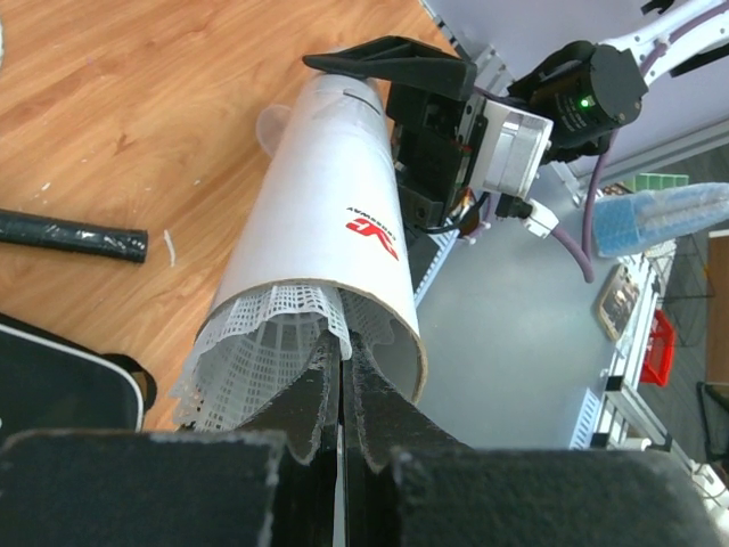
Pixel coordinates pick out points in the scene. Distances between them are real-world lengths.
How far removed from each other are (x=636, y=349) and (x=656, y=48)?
23.44 inches

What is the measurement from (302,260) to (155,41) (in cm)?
44.2

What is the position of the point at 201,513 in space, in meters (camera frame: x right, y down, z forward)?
(-0.010, 0.015, 0.030)

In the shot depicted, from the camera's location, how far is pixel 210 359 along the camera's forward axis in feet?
0.438

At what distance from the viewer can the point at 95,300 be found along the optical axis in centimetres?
38.5

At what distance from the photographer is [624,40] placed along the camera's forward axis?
1.443ft

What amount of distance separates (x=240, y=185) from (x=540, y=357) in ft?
1.593

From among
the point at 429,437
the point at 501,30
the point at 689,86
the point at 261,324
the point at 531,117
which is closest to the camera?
the point at 429,437

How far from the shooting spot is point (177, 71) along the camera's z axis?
0.472m

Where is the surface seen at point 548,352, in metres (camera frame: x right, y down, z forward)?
(0.268, 0.116, 0.728)

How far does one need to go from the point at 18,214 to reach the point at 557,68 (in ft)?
1.350

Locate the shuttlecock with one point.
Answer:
(253,342)

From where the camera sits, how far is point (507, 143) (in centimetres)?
29.7

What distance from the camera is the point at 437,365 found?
0.591 metres

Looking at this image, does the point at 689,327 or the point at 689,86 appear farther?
the point at 689,327

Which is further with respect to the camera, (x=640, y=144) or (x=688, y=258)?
(x=688, y=258)

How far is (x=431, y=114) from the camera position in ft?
1.201

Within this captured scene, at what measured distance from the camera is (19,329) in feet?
1.087
